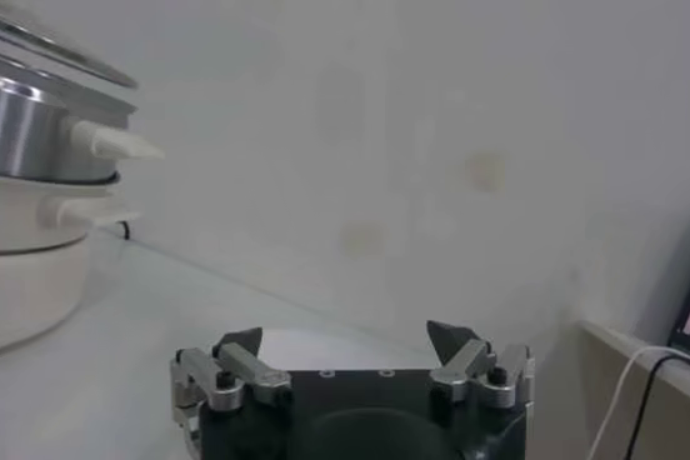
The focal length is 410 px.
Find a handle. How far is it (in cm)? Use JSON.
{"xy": [109, 143], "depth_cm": 30.8}
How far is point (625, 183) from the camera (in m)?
0.643
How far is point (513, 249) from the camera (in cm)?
66.7
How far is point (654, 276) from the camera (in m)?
0.665
